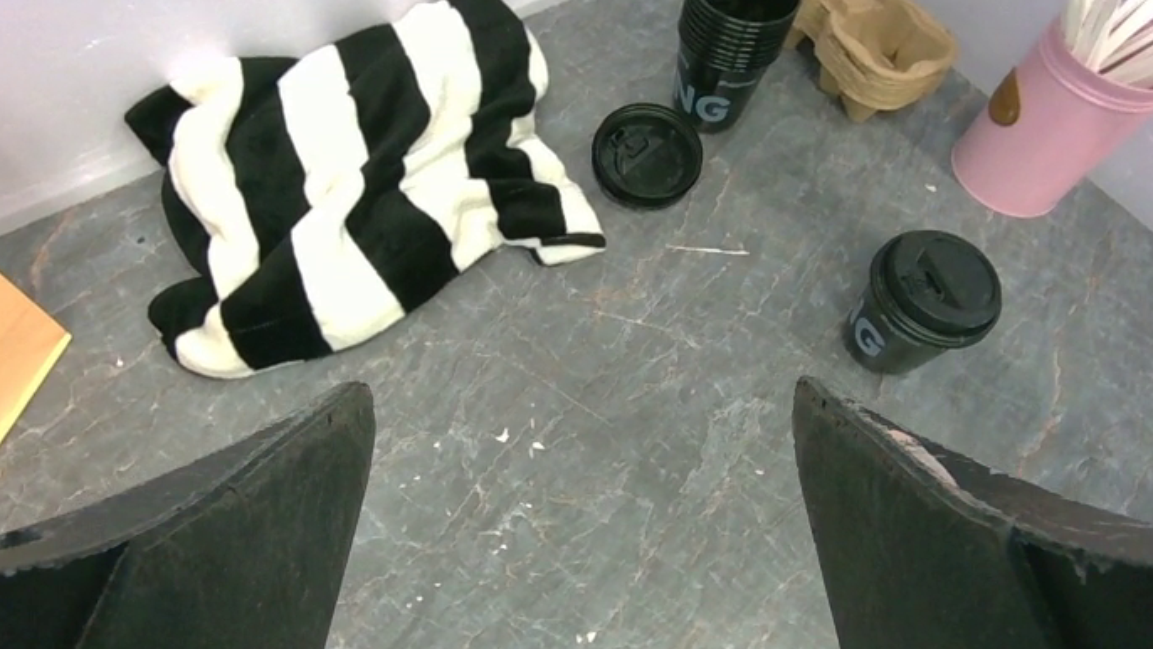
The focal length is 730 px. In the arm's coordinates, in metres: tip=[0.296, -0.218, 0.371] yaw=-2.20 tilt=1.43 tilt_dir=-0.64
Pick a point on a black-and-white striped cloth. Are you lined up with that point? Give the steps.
Black-and-white striped cloth: at (362, 167)
Spot straight below the gripper: (539, 630)
Gap right in the image: about -0.140 m
Gap up in the image: about 0.301 m
Image right, in the arm's axes = (cos(yaw), sin(yaw)) = (cos(-2.20), sin(-2.20)) = (-0.589, -0.808)
Image up, in the arm's axes = (-sin(yaw), cos(yaw)) = (0.808, -0.589)
Move = gap right * image right + gap up * image up = -0.140 * (-0.589, -0.808) + 0.301 * (0.808, -0.589) = (0.326, -0.064) m
Goal = tip + move = (0.296, -0.218) + (0.326, -0.064) = (0.622, -0.282) m
Distance to move = sqrt(0.326^2 + (-0.064)^2) = 0.332 m
Lined up (within 0.02 m)? 0.332 >= 0.02, so no
